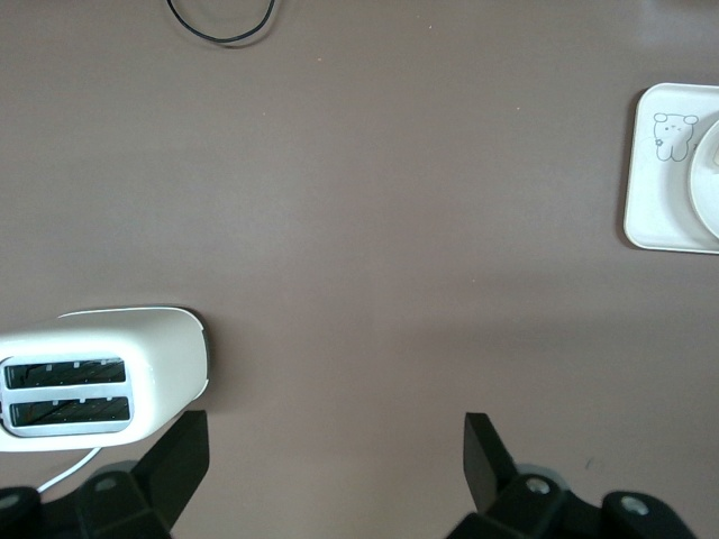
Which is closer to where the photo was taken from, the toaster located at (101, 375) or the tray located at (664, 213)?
the toaster
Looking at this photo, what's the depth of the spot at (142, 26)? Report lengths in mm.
about 579 mm
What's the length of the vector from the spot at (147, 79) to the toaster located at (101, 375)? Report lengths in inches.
about 15.4 in
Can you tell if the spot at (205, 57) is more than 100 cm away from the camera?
no
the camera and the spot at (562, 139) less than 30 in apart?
yes
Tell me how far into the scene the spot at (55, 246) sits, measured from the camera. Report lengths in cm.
about 60.1 cm
